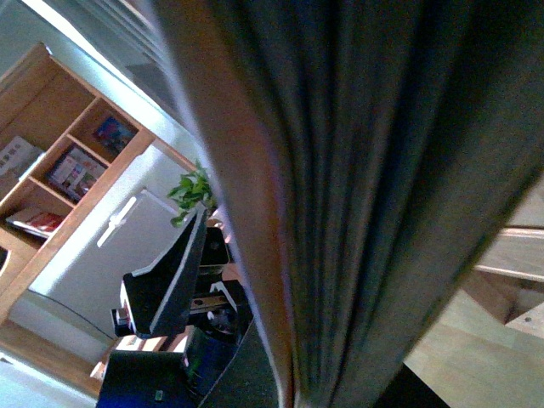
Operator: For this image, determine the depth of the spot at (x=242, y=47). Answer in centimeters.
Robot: roughly 6 centimeters
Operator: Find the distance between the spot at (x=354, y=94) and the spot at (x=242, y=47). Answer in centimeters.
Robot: roughly 2 centimeters
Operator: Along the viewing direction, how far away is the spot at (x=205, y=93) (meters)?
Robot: roughly 0.06 meters
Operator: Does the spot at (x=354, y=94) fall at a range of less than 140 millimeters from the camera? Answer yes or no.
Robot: yes
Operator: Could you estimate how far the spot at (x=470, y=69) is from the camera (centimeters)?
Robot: roughly 6 centimeters
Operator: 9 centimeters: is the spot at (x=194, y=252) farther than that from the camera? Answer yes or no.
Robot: yes
